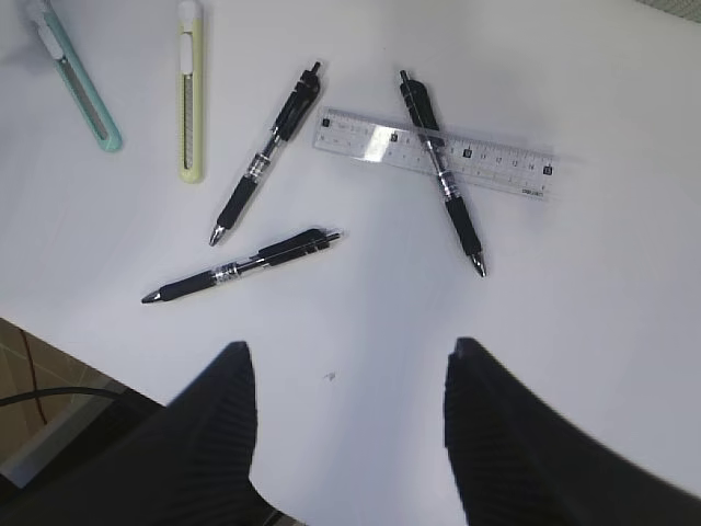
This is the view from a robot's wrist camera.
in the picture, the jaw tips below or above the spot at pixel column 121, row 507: above
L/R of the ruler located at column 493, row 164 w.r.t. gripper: right
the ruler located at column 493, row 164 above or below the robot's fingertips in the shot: above
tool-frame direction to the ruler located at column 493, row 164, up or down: down
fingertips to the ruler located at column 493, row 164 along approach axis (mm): 233
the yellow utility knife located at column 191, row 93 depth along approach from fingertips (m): 0.298
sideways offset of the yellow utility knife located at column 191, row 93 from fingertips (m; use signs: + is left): 0.105
